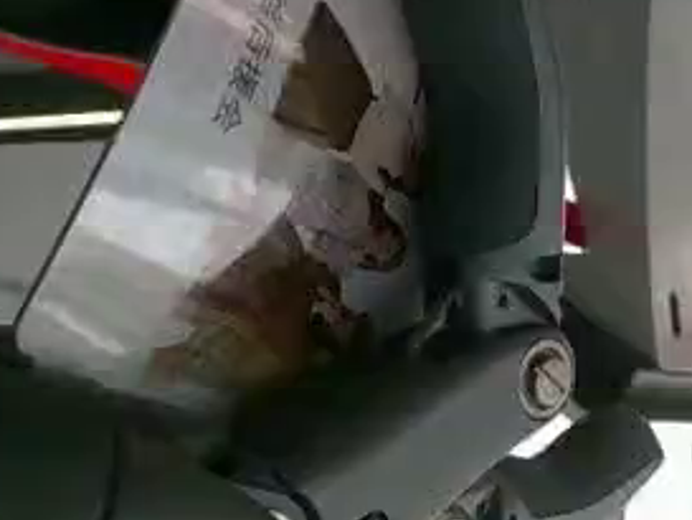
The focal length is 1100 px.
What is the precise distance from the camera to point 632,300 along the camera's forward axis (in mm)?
1178

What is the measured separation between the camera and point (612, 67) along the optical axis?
4.077 ft

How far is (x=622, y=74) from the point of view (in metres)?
1.23

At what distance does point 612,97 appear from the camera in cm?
123.8

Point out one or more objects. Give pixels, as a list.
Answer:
- card [272,82]
